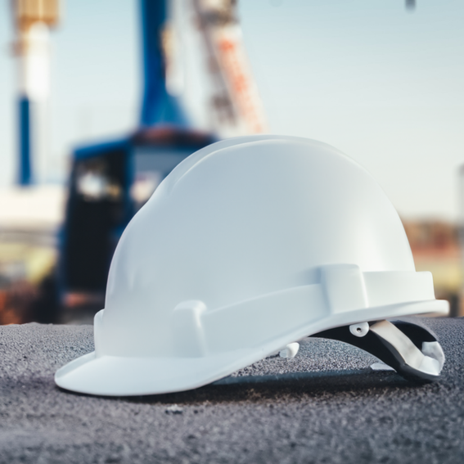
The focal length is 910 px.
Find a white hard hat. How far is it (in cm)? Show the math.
Pixel: (254, 272)
Opposite edges: (58, 371), (402, 233)
Span in pixels = sqrt((402 - 58)**2 + (371 - 233)**2) = 371 px
Real span ~ 26.1 cm
Depth = focal length * real span / span in pixels = 910 * 26.1 / 371 = 64.0 cm
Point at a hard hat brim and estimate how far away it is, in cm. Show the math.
Pixel: (205, 366)
Opposite edges: (58, 385), (448, 307)
Span in pixels = sqrt((448 - 58)**2 + (385 - 307)**2) = 398 px
Real span ~ 27.4 cm
Depth = focal length * real span / span in pixels = 910 * 27.4 / 398 = 62.6 cm
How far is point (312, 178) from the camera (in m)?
0.66
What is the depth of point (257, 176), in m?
0.66
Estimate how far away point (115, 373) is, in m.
0.65
